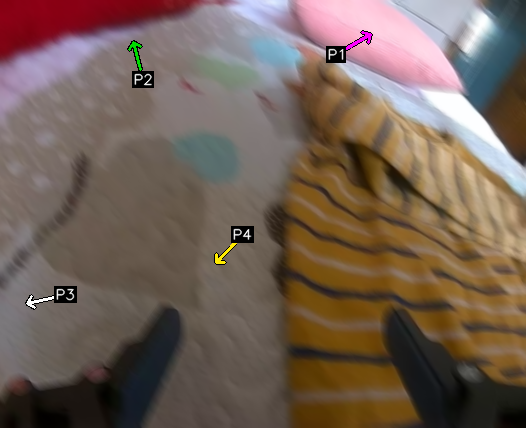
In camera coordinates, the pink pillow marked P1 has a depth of 20.4 inches.
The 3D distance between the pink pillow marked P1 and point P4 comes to 23.0 inches.
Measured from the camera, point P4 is 6.4 inches away.
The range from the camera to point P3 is 4.3 inches.
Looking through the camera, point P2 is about 12.6 inches away.
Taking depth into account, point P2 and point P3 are 13.4 inches apart.
